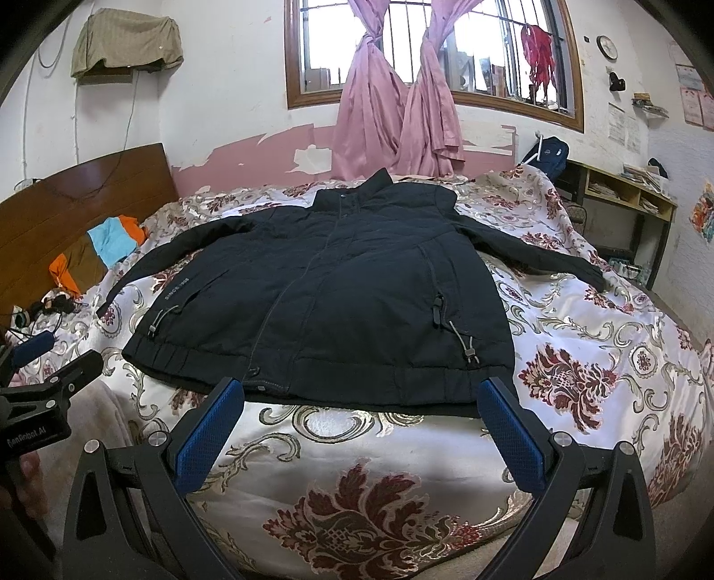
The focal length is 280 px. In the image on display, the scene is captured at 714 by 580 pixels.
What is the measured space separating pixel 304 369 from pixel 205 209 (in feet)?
3.855

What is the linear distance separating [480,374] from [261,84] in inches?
69.99

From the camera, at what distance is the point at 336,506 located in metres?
0.186

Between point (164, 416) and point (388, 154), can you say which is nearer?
point (164, 416)

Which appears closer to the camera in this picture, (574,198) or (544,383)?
(544,383)

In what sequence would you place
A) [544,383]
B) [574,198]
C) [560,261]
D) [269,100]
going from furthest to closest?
1. [269,100]
2. [574,198]
3. [560,261]
4. [544,383]

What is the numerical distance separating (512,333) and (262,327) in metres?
0.338

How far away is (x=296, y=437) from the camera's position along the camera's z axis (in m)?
0.226

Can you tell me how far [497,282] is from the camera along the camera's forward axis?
456 mm

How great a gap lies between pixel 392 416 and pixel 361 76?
1.567 m

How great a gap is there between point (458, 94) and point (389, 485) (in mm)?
1678

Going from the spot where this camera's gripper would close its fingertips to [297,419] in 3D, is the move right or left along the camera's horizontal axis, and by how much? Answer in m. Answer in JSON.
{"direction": "left", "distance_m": 0.058}

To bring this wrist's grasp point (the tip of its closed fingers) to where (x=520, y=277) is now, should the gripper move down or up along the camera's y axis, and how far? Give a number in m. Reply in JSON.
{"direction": "up", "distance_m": 0.090}

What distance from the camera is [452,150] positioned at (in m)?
1.226

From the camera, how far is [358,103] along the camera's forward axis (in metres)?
1.190

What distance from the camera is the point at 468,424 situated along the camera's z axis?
23.1cm

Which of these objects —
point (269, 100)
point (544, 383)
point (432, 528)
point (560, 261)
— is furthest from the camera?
point (269, 100)

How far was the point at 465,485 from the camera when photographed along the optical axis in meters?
0.184

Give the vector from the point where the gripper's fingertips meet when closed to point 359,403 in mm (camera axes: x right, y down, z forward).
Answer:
(1, 60, 118)

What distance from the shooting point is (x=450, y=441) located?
21.9cm

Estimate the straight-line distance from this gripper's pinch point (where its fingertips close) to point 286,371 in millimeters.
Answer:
133

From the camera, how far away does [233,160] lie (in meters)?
1.414

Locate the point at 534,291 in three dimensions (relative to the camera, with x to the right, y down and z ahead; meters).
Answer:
(0.381, -0.021, 0.499)

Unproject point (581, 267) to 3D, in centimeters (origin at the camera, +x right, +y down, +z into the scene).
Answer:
(59.8, -9.0, 54.3)

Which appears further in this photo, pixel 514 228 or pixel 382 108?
pixel 382 108

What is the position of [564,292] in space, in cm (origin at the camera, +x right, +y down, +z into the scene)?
(44.8, -2.0, 46.6)

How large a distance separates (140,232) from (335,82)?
4.263ft
